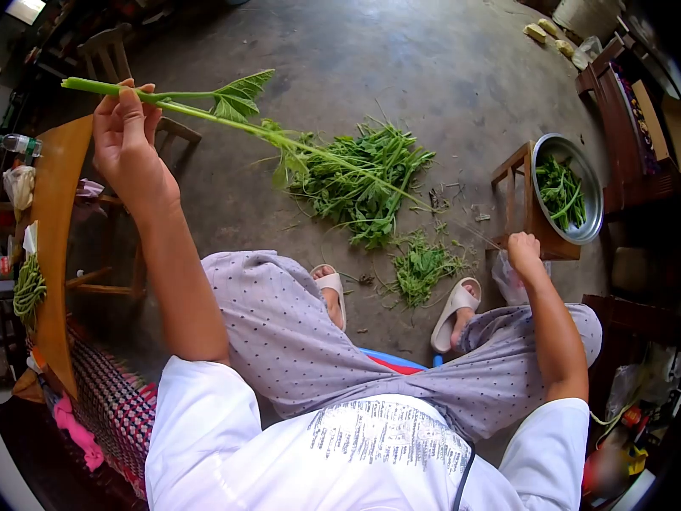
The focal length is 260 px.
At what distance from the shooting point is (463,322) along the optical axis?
0.65 m

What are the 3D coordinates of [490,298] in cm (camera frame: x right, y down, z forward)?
(49.8, 14.1, 75.6)

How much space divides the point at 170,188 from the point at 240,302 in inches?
7.72

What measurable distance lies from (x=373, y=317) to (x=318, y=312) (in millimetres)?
391

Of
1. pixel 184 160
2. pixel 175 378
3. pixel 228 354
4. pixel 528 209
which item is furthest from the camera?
pixel 184 160

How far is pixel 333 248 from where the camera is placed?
2.723ft

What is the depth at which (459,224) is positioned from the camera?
30.53 inches

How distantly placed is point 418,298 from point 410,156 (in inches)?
17.43

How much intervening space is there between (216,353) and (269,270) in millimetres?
156

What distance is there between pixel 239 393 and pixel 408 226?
69.9 centimetres

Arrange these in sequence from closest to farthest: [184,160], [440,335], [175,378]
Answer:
[175,378], [440,335], [184,160]

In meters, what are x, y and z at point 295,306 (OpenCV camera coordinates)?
(-0.071, 0.082, 0.408)

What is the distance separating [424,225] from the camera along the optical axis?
80.4 centimetres

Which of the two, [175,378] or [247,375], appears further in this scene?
[247,375]

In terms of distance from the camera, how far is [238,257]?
0.36 metres

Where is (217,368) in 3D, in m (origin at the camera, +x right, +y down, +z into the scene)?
(-0.150, 0.139, 0.275)

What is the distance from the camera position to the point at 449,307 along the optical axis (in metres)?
0.73

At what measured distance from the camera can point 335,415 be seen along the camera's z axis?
25.4 centimetres

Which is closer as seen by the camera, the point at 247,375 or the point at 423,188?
the point at 247,375

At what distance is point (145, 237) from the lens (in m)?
0.18

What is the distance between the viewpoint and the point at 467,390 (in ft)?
1.18

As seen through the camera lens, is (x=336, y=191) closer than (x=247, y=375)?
No

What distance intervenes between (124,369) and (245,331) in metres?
1.04
